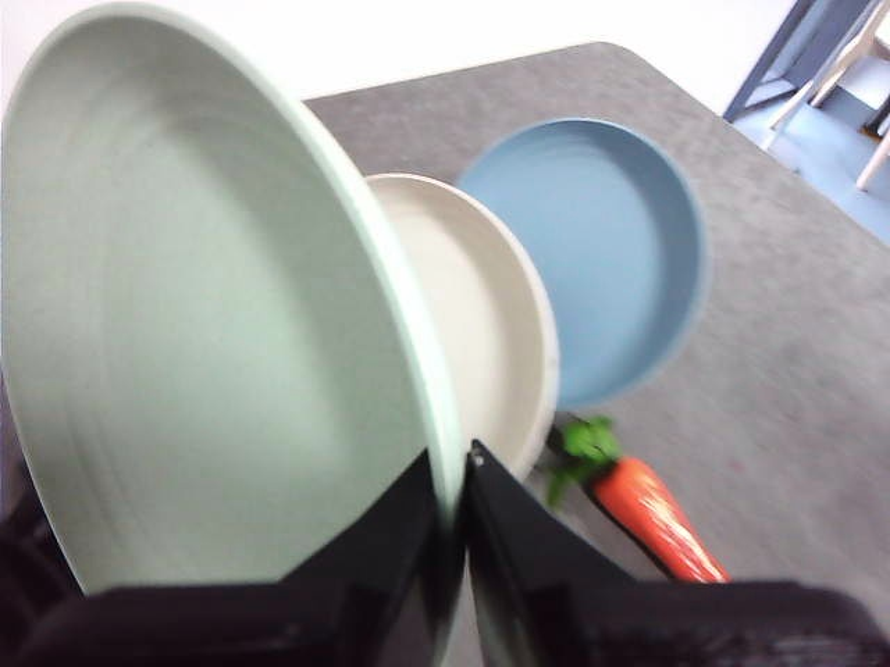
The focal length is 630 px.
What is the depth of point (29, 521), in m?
0.326
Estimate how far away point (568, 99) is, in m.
0.771
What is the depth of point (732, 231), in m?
0.691
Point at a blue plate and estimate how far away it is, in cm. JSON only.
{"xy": [601, 209], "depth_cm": 43.2}
